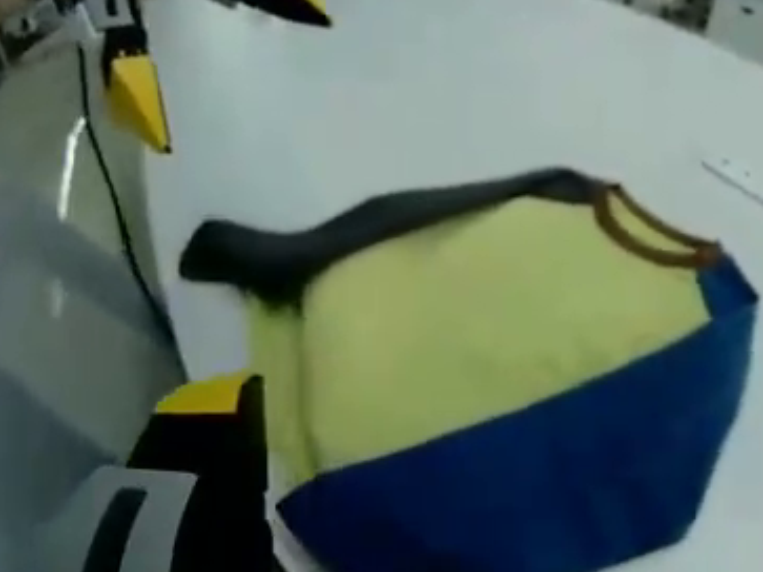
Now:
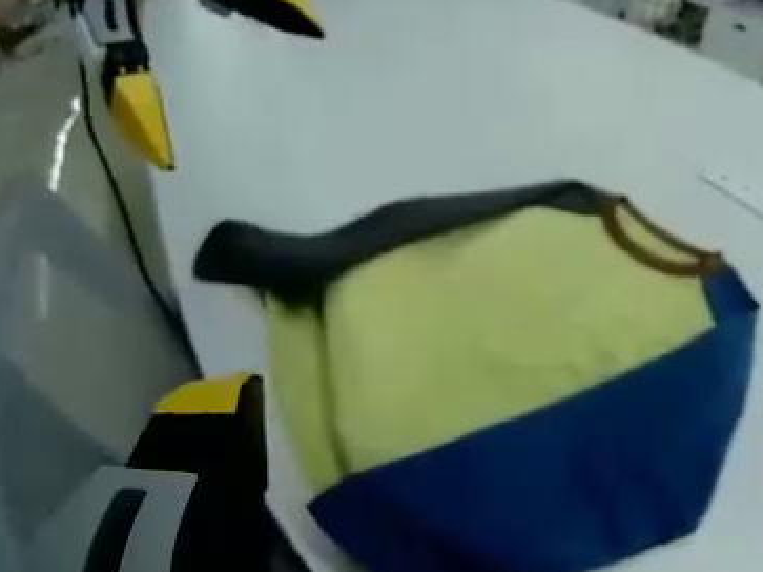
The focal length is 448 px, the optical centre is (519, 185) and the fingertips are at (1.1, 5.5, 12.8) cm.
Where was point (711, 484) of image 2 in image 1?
[701, 488]
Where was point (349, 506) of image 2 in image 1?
[318, 507]
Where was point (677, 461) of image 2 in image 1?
[666, 463]
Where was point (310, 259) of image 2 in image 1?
[292, 256]
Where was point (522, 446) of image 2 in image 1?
[501, 447]
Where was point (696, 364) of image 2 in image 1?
[690, 361]
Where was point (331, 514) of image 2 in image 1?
[299, 514]
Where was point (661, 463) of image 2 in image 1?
[648, 465]
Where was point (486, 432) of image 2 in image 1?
[465, 431]
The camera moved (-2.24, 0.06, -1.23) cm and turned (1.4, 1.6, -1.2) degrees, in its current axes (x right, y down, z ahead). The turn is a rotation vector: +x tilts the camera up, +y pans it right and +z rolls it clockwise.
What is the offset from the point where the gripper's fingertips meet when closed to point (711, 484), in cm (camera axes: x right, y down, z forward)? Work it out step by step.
Match in image 1: (701, 488)
Lens distortion: too large to triangulate
Depth by eye ≈ 22.0 cm
Right of the camera ≈ 12.3 cm
Down from the camera ≈ 19.1 cm
From the fingertips = (right, down, depth) - fingertips = (12.3, 19.1, 22.0) - (1.1, 5.5, 12.8) = (11.2, 13.6, 9.2) cm
Between the fingers? no
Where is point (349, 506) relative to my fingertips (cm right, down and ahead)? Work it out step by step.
Match in image 1: (318, 507)
Lens distortion: too large to triangulate
Depth by eye ≈ 16.2 cm
Right of the camera ≈ -8.1 cm
Down from the camera ≈ 15.4 cm
From the fingertips = (right, down, depth) - fingertips = (-8.1, 15.4, 16.2) - (1.1, 5.5, 12.8) = (-9.2, 9.9, 3.4) cm
Between the fingers? no
